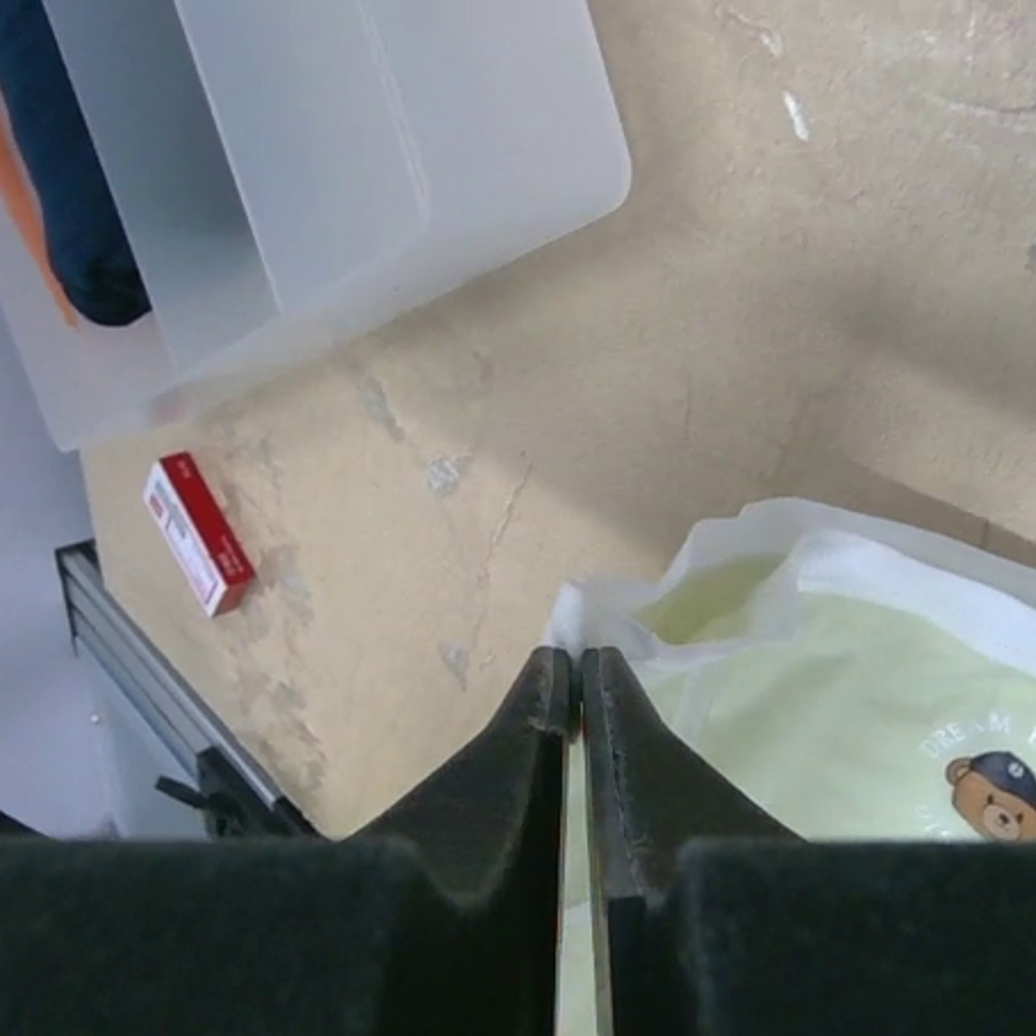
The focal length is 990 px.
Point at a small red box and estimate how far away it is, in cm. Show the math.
Location: (183, 506)
Edge pixels: (160, 462), (237, 604)
Size in the image = sqrt((237 - 160)^2 + (604 - 462)^2) = 162 px
True size ≈ 7.1 cm
Distance = focal length * true size / size in the image = 990 * 7.1 / 162 = 43.4 cm
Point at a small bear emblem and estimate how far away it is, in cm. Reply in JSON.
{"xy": [1000, 802], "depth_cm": 19.5}
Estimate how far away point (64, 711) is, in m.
0.72
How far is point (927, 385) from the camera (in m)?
0.18
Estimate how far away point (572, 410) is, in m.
0.26
